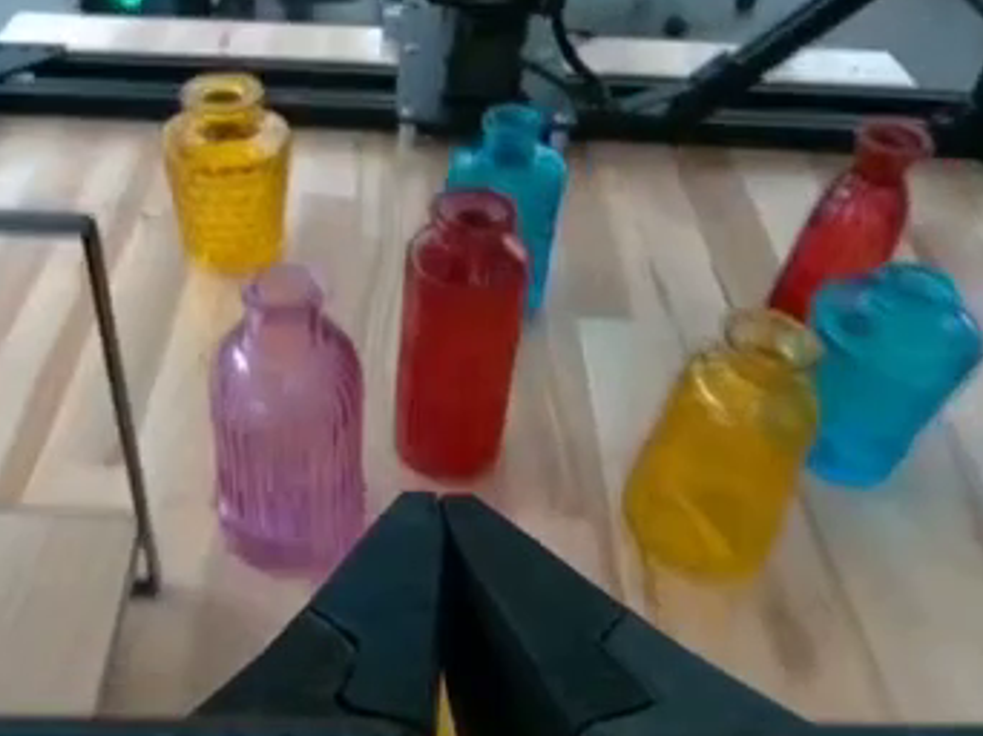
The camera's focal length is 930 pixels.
Prompt: If the red vase at [846, 245] tows the purple-pink vase at [288, 369] behind it, which way is the pair heading in the image, right or left? Answer in JSON.
Response: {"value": "right"}

Prompt: If you widened the canvas to add room next to the purple-pink vase at [288, 369] on the side away from the red vase at [846, 245], which edge would you extend, right or left? Answer in JSON.
Response: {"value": "left"}

Prompt: Suppose you tipped the photo onto its side so its top edge faced right. Which of the yellow vase at [711, 484] or the red vase at [846, 245] would sit nearer the left edge? Answer in JSON.
Response: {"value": "the yellow vase"}

Prompt: If the items were numbered upward starting from the bottom of the picture, which of the yellow vase at [711, 484] or the purple-pink vase at [288, 369] gets the larger number? Answer in JSON.
Response: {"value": "the purple-pink vase"}

